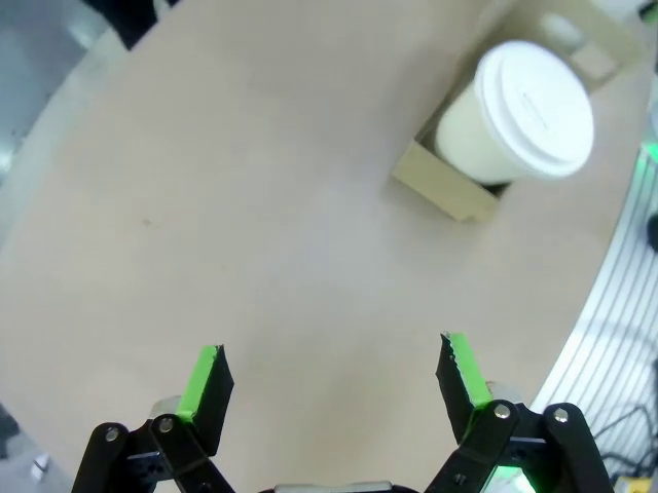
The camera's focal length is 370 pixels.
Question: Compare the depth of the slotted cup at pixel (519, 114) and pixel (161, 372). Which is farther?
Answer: pixel (161, 372)

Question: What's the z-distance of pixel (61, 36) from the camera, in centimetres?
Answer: 142.6cm

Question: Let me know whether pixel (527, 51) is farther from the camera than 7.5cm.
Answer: yep

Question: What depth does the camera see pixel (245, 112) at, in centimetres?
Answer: 36.6cm

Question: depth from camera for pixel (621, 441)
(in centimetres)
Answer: 45.3cm

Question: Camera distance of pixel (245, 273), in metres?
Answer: 0.348m

